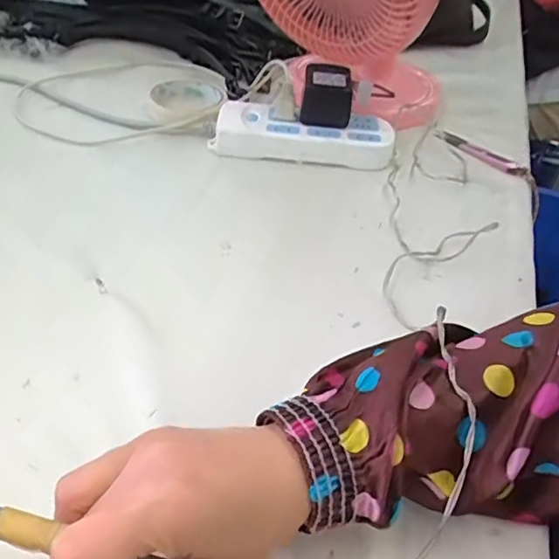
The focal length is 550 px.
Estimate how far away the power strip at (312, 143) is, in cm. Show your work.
Opposite edges: (215, 127), (394, 144)
True size ~ 18.9 cm
Size in the image = sqrt((394 - 215)**2 + (144 - 127)**2) = 180 px
Depth = focal length * true size / size in the image = 550 * 18.9 / 180 = 57.8 cm
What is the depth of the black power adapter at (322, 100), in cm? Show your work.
Opposite edges: (326, 63), (326, 127)
True size ~ 6.7 cm
Size in the image = 127 - 63 = 64 px
Depth = focal length * true size / size in the image = 550 * 6.7 / 64 = 57.6 cm
